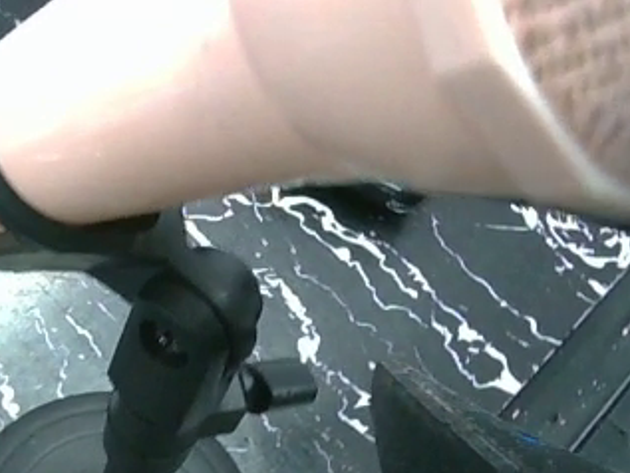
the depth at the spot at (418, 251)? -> About 40.4 centimetres
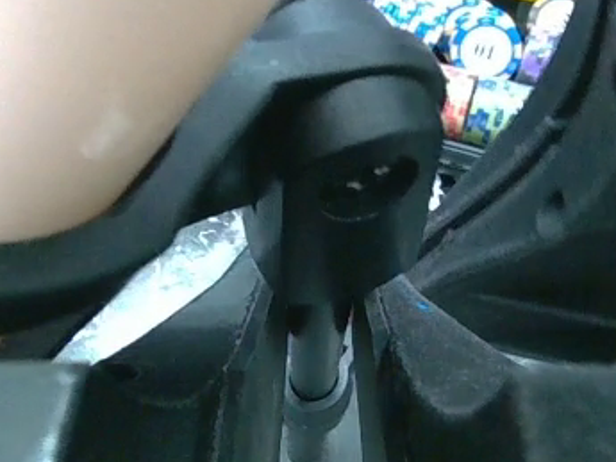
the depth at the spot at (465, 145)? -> About 36.2 centimetres
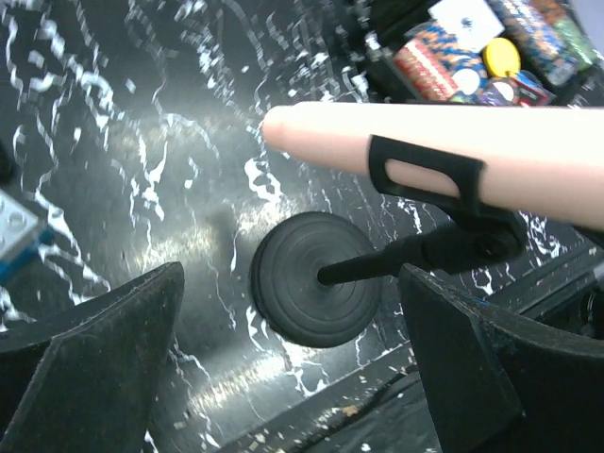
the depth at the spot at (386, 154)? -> About 13.9 centimetres
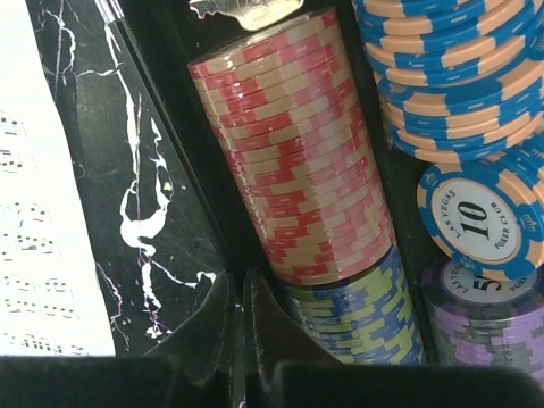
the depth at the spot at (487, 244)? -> About 12.9 centimetres
